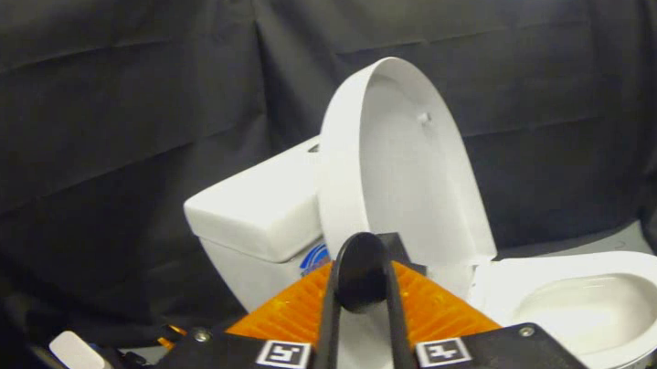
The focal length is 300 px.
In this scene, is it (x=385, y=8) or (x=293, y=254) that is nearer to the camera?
(x=293, y=254)

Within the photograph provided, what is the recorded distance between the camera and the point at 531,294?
36.8 cm

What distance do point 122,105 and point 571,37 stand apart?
4.937 feet

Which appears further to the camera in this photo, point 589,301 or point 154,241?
point 154,241

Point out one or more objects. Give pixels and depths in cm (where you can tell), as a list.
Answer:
- toilet lid [396, 165]
- small white block [80, 357]
- cistern [259, 211]: 17.9 cm

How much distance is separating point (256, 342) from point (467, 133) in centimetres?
106.3

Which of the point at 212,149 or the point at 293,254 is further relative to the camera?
the point at 212,149

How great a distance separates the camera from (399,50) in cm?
94.0

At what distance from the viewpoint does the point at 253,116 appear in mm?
1060

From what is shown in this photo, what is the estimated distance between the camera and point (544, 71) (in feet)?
2.563

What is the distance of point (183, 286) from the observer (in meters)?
0.793

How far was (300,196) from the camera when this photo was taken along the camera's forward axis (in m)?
0.192

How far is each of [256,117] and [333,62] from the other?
14.72 inches

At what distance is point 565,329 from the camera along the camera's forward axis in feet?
1.022

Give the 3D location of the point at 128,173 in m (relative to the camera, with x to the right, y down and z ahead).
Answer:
(-0.559, -0.007, 0.700)

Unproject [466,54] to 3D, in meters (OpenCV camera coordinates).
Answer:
(0.475, -0.512, 0.866)

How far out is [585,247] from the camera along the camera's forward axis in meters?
0.875

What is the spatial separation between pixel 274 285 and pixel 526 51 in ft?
3.637
